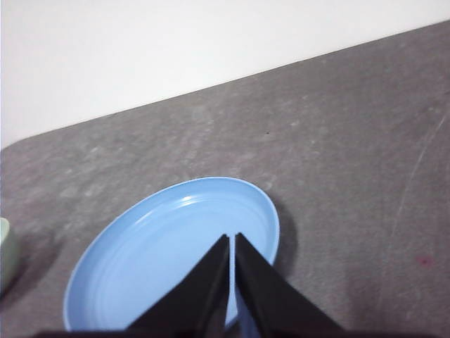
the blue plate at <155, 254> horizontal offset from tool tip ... Left 3.0 inches.
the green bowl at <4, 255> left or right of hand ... Left.
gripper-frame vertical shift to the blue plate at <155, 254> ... Down 4.9 inches.
